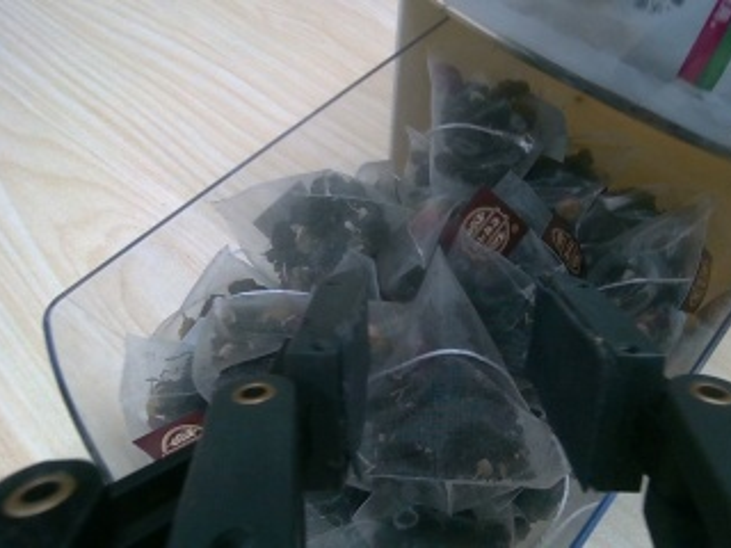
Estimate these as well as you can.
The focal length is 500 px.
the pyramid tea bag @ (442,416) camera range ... 10.6 cm
